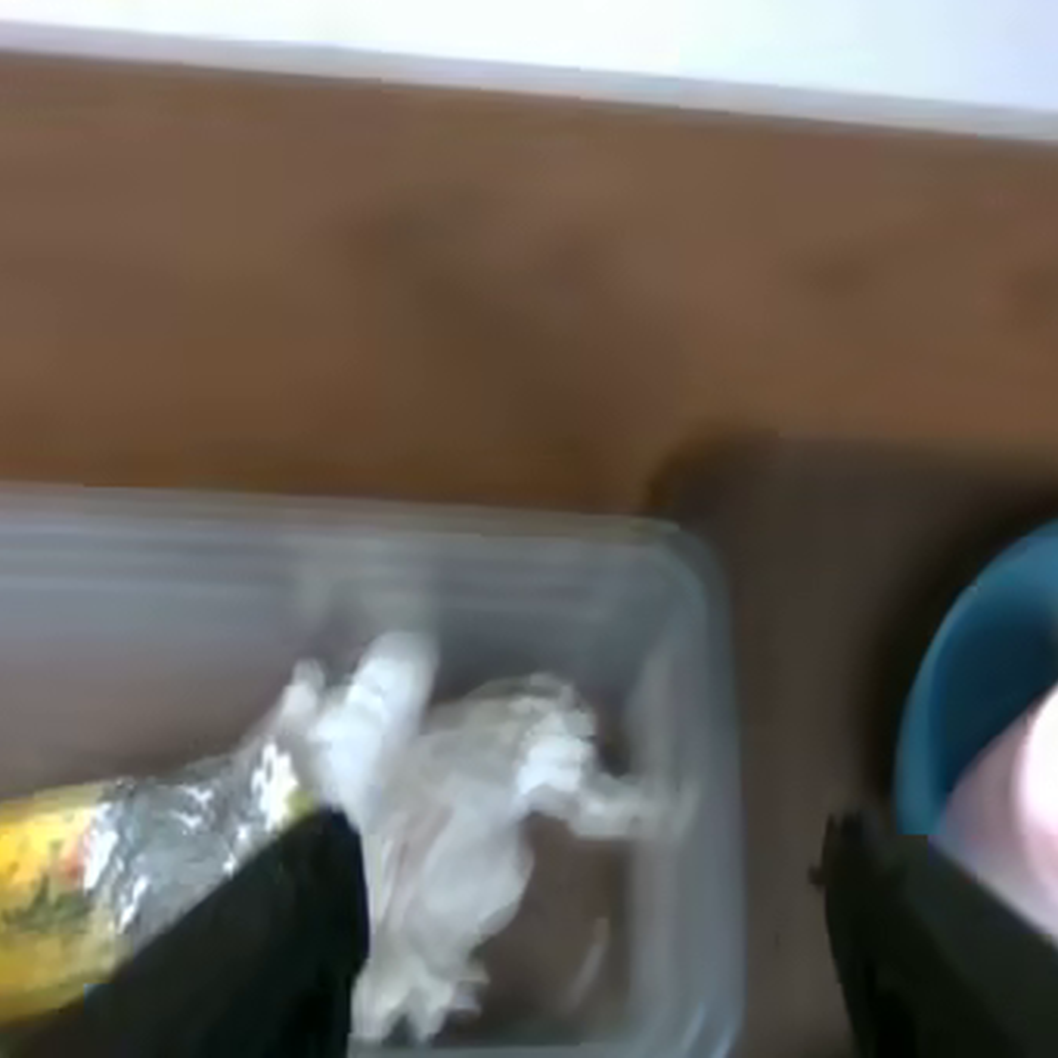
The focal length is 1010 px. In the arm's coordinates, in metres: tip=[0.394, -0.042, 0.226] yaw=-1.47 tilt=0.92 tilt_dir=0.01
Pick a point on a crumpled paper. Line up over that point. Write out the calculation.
Crumpled paper: pixel (473, 811)
Where the gripper would land: (487, 954)
Error right in the image: about -0.006 m
Error up in the image: about 0.038 m
Image right, in the arm's axes = (cos(yaw), sin(yaw)) = (cos(-1.47), sin(-1.47)) = (0.101, -0.995)
Image up, in the arm's axes = (-sin(yaw), cos(yaw)) = (0.995, 0.101)
Move = error right * image right + error up * image up = -0.006 * (0.101, -0.995) + 0.038 * (0.995, 0.101) = (0.037, 0.010) m
Goal = tip + move = (0.394, -0.042) + (0.037, 0.010) = (0.431, -0.032) m
Distance to move = sqrt(0.037^2 + 0.010^2) = 0.038 m
Lined up before moving (within 0.02 m)? 0.038 >= 0.02, so no
